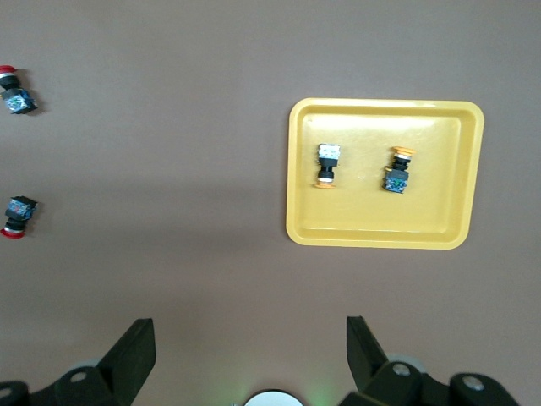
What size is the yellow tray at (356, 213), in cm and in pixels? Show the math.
Physical span ~ 33.0 cm
Edge pixels: (288, 170), (475, 176)
Span in the image = sqrt((475 - 288)**2 + (176 - 170)**2) = 187 px
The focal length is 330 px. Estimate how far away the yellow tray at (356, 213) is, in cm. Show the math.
Distance = focal length * physical span / span in the image = 330 * 33.0 / 187 = 58.2 cm
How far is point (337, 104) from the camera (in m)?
0.568
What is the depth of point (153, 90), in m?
0.597
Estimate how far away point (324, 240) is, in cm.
60.8
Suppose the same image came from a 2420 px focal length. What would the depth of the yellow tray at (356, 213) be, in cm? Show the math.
Distance = focal length * physical span / span in the image = 2420 * 33.0 / 187 = 427.1 cm
